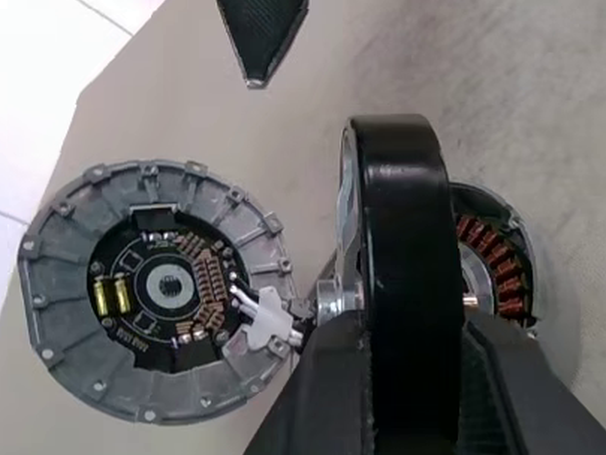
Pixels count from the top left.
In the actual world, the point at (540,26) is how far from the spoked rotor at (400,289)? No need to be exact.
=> 168 millimeters
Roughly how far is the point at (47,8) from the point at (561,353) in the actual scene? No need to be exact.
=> 812 millimeters
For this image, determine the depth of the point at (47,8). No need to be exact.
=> 787 millimeters
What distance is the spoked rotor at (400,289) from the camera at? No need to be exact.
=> 86 millimeters
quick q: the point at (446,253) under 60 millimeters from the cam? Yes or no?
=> no
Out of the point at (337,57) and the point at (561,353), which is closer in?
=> the point at (561,353)
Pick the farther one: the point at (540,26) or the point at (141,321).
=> the point at (540,26)
